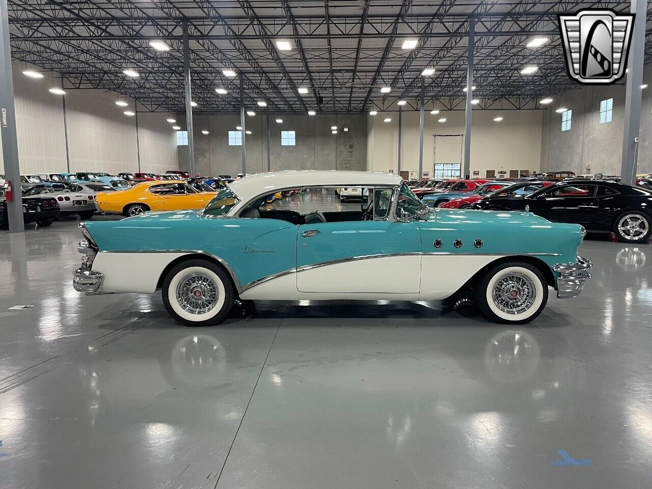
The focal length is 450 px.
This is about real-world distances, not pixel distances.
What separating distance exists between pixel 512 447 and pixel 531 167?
140ft

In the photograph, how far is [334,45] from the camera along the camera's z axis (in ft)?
80.5

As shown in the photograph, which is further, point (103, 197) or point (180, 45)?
point (180, 45)

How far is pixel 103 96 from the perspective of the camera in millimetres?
37500

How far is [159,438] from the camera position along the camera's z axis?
2.68 meters

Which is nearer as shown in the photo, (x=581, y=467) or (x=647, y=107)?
(x=581, y=467)

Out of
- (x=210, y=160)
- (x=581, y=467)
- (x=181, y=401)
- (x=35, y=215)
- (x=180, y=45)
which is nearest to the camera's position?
(x=581, y=467)

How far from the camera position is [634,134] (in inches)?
481

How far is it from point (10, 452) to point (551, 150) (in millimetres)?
42634

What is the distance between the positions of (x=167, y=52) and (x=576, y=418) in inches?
1140

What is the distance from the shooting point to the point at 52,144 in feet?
101

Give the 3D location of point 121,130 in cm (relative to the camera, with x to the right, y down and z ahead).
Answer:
(-1851, -1030, 4050)

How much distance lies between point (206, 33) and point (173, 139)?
3176 cm

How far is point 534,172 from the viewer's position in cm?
3950

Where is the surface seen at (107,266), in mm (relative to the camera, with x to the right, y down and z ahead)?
(-2255, 228, 4613)

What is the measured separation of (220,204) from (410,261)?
2.11 metres

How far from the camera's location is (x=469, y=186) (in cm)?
1836

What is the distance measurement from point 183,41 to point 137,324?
19196 mm

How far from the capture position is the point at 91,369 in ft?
12.1

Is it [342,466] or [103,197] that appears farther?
[103,197]

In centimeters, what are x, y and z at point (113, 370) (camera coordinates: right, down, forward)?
(-174, 103, 366)

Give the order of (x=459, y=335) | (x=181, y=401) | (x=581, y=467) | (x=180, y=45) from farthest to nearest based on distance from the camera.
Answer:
(x=180, y=45) > (x=459, y=335) > (x=181, y=401) > (x=581, y=467)

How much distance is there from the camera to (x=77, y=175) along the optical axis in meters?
26.5
